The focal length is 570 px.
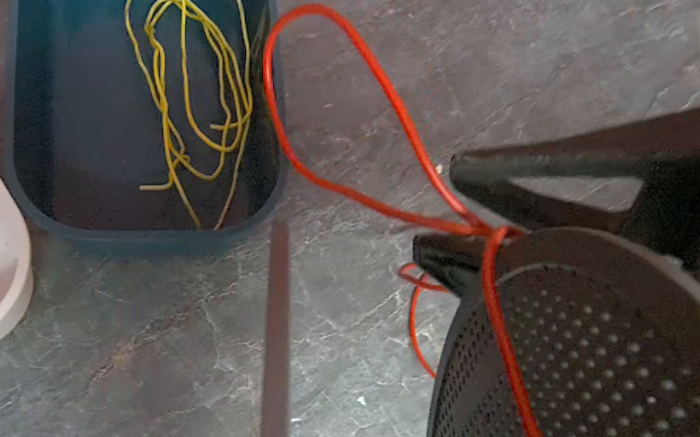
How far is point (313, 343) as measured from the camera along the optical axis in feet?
1.284

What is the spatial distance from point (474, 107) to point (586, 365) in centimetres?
40.0

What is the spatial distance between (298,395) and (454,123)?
24.3 centimetres

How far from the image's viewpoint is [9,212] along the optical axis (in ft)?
0.976

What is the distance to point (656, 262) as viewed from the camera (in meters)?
0.105

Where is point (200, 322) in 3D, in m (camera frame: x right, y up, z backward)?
(-0.102, -0.066, -0.373)

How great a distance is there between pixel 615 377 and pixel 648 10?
1.864 ft

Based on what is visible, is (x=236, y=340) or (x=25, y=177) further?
(x=236, y=340)

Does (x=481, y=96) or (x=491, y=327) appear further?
(x=481, y=96)

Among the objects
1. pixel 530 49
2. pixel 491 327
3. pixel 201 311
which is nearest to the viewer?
pixel 491 327

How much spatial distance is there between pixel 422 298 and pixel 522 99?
0.628ft

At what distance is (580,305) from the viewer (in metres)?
0.124

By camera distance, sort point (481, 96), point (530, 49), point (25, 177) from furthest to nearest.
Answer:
1. point (530, 49)
2. point (481, 96)
3. point (25, 177)

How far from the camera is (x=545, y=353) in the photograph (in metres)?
0.133

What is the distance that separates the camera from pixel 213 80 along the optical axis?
1.413 feet

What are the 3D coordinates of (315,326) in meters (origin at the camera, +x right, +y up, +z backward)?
(-0.026, -0.072, -0.396)

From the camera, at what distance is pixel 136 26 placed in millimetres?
430

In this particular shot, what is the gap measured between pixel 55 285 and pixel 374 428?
230 mm

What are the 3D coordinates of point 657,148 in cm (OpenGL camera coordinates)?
(8.7, 1.7, -18.5)

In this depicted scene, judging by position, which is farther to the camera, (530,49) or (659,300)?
(530,49)

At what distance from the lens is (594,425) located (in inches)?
4.54

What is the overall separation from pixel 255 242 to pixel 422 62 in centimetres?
20.6

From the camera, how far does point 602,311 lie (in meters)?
0.117
